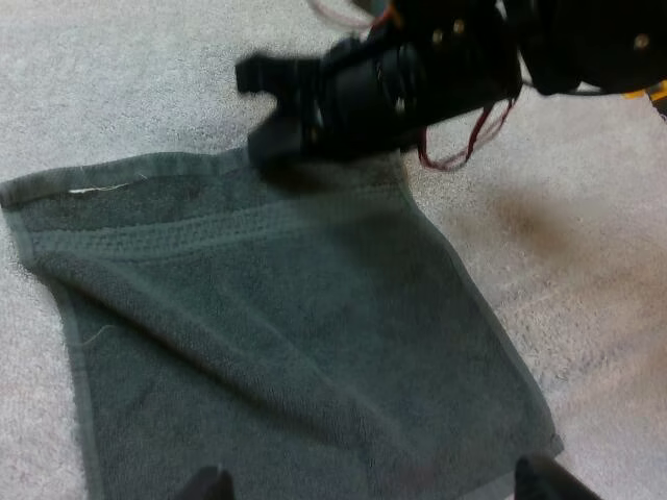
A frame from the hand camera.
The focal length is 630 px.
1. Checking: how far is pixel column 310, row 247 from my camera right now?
346 millimeters, roughly.
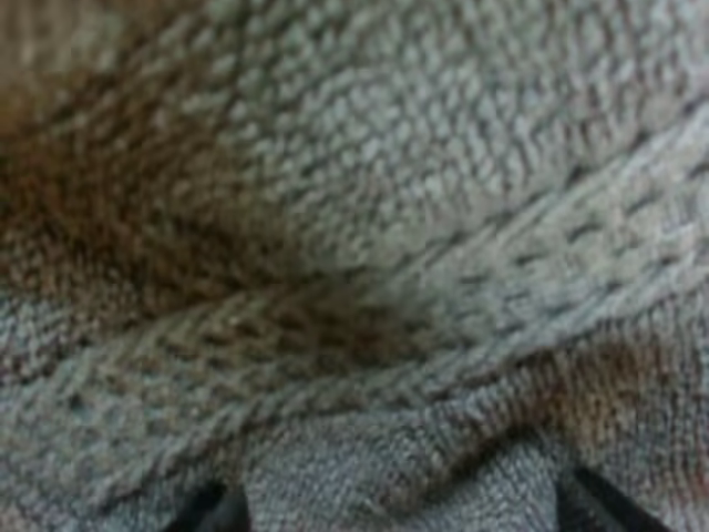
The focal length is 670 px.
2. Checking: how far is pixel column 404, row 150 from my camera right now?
103 millimeters, roughly.
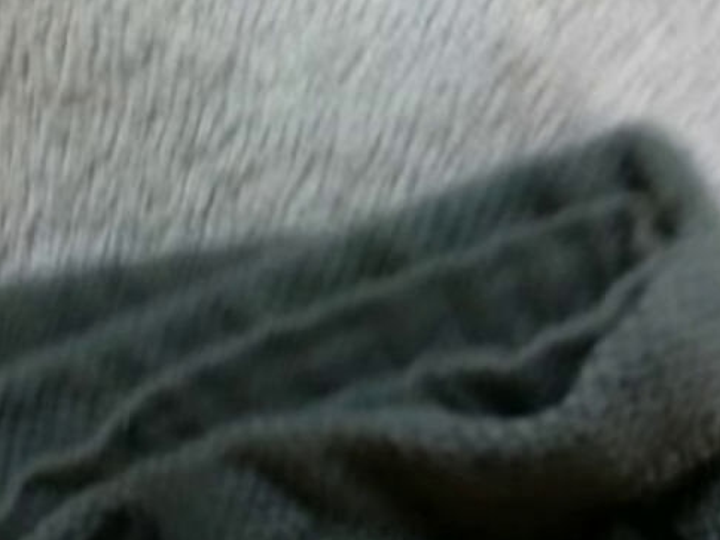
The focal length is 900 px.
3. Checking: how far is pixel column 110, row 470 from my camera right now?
104 millimeters, roughly.
